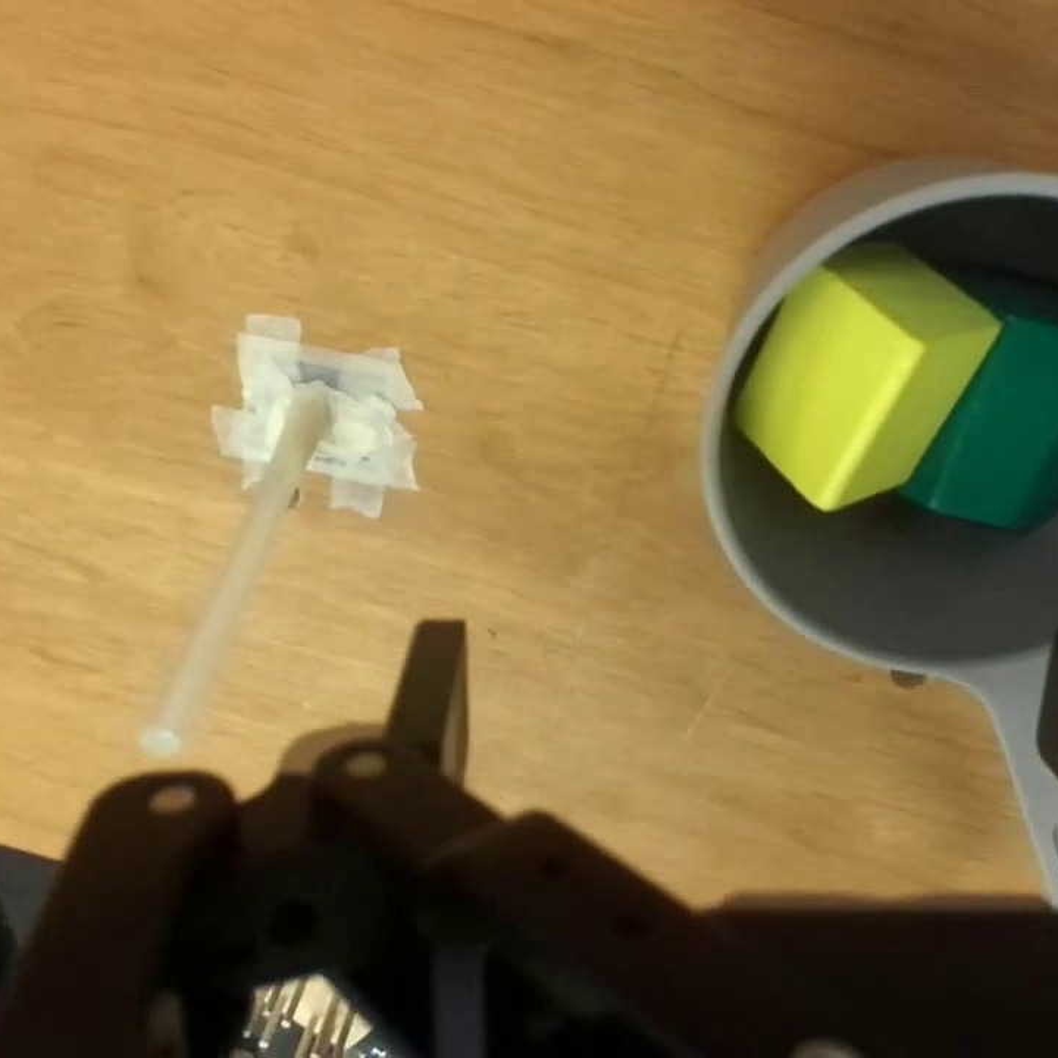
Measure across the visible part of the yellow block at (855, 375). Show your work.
Physical size ≈ 4.4 cm
Edges: (789, 481), (925, 264)
Size in the image = √((925 - 789)² + (481 - 264)²) = 256 px
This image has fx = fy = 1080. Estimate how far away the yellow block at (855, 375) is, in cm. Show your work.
Depth = focal length × physical size / size in the image = 1080 × 4.4 / 256 = 18.6 cm
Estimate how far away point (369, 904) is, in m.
0.115
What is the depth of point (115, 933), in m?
0.089
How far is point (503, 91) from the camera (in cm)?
21.1
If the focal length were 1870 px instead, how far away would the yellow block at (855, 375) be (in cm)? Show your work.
Depth = focal length × physical size / size in the image = 1870 × 4.4 / 256 = 32.1 cm
